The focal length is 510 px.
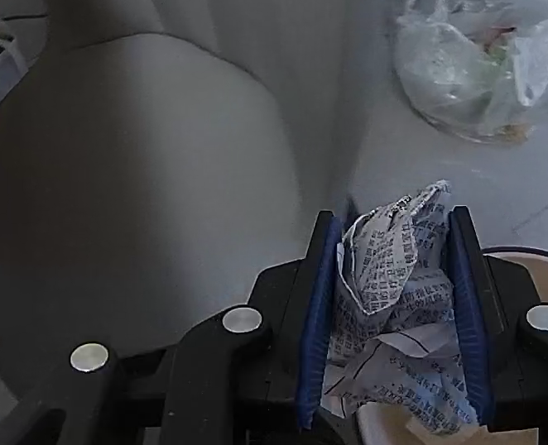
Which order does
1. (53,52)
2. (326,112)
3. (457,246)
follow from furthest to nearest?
(53,52) > (326,112) > (457,246)

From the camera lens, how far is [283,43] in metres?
0.353

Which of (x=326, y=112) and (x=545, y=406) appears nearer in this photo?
(x=545, y=406)

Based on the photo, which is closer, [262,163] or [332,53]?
[332,53]

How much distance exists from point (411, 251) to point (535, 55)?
72.7 centimetres

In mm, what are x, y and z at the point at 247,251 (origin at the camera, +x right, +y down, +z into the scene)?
(-22, 25, 424)

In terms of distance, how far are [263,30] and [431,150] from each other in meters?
0.572

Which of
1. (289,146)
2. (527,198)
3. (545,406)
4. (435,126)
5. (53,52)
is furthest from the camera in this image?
(435,126)

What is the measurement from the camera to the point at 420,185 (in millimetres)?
874

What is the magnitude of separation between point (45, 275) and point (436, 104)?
2.235 feet

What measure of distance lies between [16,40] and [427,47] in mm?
798

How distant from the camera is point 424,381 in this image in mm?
117

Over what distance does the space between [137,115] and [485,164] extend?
0.635 meters

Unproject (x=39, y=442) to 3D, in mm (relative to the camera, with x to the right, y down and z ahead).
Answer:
(-36, 34, 65)

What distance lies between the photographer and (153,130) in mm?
491

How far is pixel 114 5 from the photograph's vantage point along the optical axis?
521mm

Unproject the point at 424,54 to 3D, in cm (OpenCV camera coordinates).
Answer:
(24.2, -27.1, 76.8)

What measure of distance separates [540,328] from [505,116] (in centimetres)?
83.8

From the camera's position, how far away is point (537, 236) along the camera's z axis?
2.604 ft

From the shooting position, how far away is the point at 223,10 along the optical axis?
1.484ft

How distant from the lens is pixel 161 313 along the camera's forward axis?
0.422m

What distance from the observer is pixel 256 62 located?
46.2cm
